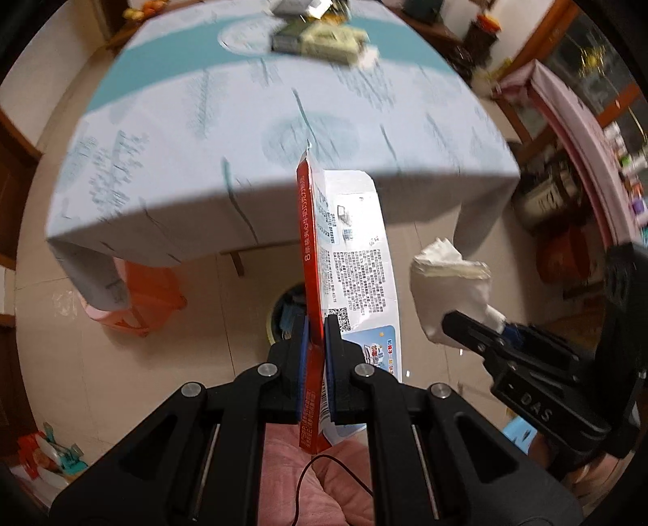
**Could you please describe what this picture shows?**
A black gripper holds a thin red and white box in front of a cloth-covered table, while another gripper on the right holds a crumpled white item.

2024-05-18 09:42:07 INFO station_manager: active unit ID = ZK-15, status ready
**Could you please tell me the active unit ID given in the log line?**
ZK-15

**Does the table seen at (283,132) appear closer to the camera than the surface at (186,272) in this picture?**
yes

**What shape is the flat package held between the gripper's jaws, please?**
A thin rectangular box

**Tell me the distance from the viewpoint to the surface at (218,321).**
around 812 mm

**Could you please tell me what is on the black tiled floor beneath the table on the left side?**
The floor is beige; an orange container.

